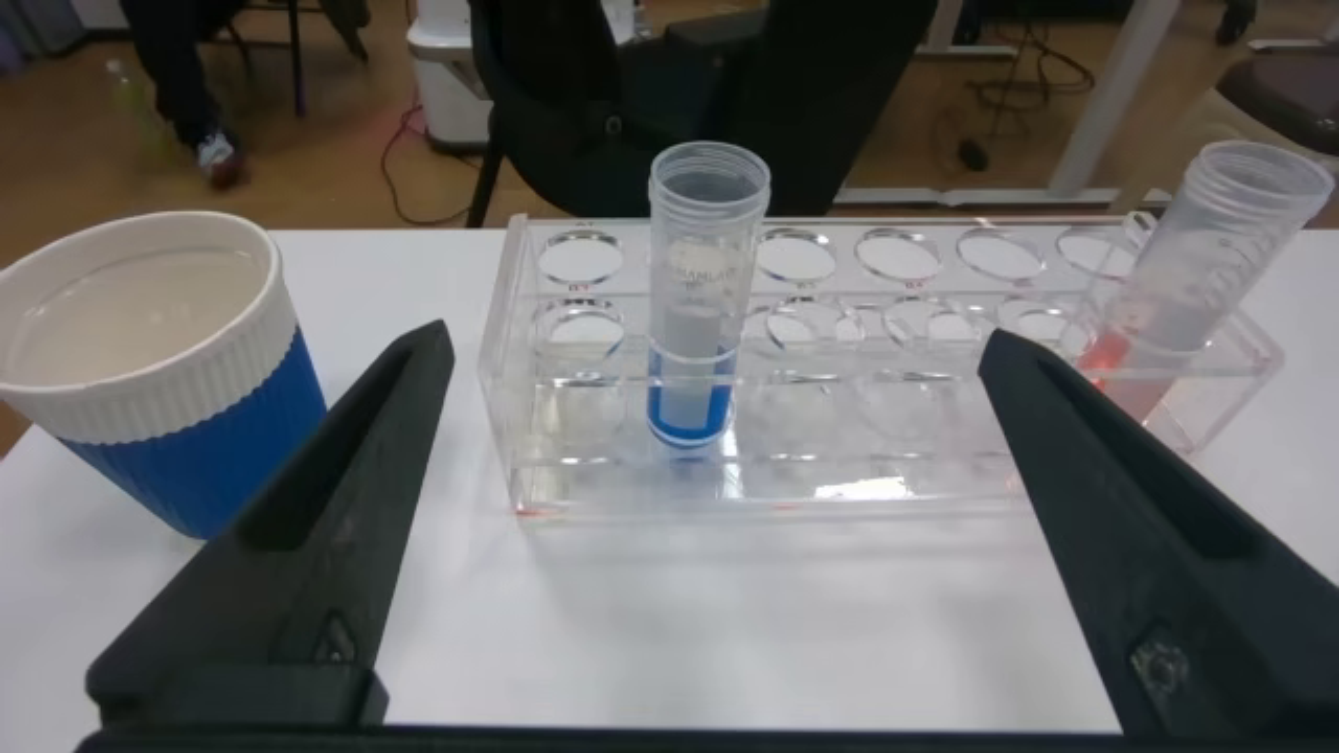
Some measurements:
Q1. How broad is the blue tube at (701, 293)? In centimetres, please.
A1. 2.6

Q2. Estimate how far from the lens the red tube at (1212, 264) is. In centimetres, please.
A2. 18.0

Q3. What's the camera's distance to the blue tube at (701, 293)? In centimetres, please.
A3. 17.6

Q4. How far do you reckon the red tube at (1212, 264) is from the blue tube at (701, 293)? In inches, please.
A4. 5.4

